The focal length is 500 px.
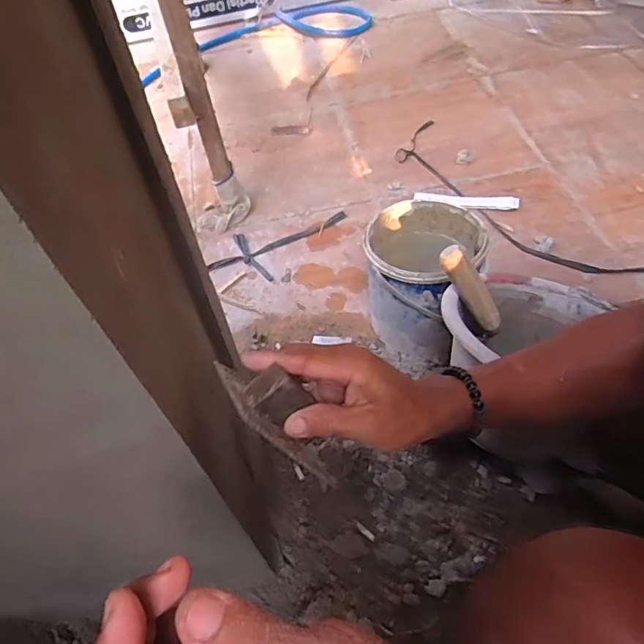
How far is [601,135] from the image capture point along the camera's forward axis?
1111mm

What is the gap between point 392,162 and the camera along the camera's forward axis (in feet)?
3.711

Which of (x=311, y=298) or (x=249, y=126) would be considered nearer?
(x=311, y=298)

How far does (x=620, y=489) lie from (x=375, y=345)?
1.330 ft

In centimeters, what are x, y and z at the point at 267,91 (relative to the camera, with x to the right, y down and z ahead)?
(-14.6, -61.8, 134.4)

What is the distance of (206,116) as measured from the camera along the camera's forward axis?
3.051 ft

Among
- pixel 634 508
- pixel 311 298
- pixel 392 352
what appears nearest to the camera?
pixel 634 508

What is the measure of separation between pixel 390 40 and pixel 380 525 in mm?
1317

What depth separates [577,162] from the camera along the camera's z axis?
107.7cm

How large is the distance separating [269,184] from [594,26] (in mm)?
994

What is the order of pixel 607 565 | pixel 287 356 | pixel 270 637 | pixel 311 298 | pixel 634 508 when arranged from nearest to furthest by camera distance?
pixel 270 637 < pixel 607 565 < pixel 287 356 < pixel 634 508 < pixel 311 298

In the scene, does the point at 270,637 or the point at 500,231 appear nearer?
the point at 270,637

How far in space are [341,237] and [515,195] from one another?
1.216ft

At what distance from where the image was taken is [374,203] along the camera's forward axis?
3.486 feet

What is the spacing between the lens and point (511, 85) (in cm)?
123.8

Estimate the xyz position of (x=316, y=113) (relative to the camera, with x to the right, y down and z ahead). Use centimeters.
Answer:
(-1.4, -52.4, 126.4)

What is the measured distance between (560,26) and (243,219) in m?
1.040

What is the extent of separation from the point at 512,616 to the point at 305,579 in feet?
1.521

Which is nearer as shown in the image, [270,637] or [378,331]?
[270,637]

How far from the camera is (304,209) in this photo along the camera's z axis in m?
1.073

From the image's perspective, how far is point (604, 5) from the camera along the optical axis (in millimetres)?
1381

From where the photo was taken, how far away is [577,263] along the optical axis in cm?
91.2

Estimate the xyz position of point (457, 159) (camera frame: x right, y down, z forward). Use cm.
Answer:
(29.9, -36.1, 111.3)
